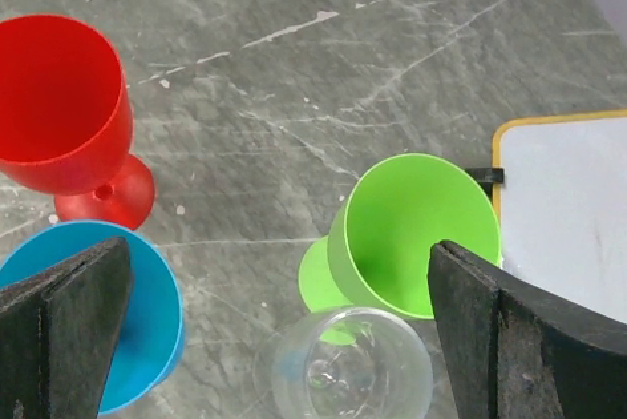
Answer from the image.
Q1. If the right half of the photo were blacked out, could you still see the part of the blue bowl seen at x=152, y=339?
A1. yes

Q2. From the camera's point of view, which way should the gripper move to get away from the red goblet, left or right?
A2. right

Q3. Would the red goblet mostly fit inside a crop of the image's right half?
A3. no

